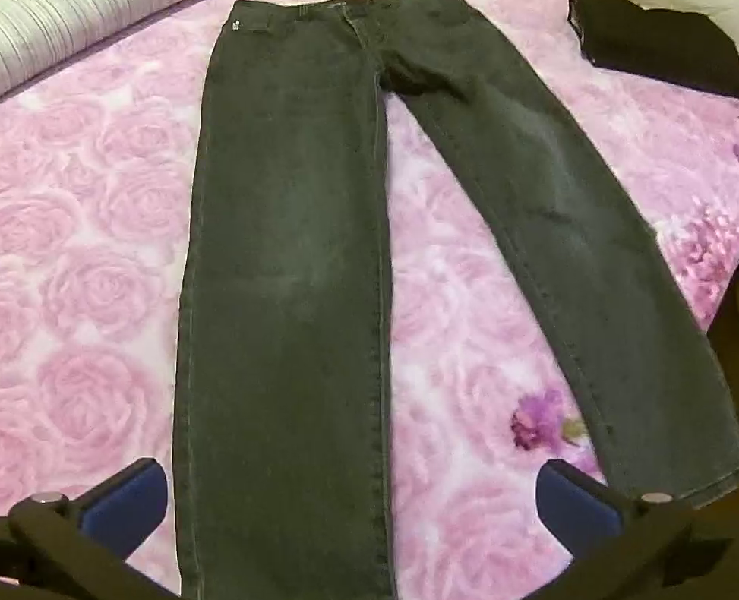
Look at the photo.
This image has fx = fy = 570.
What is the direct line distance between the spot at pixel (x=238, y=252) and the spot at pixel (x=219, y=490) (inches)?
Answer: 9.3 inches
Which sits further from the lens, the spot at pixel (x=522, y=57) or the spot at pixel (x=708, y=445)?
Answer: The spot at pixel (x=522, y=57)
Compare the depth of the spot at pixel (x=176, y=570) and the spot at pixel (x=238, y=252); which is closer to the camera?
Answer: The spot at pixel (x=176, y=570)
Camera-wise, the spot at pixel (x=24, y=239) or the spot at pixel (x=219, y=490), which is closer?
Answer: The spot at pixel (x=219, y=490)
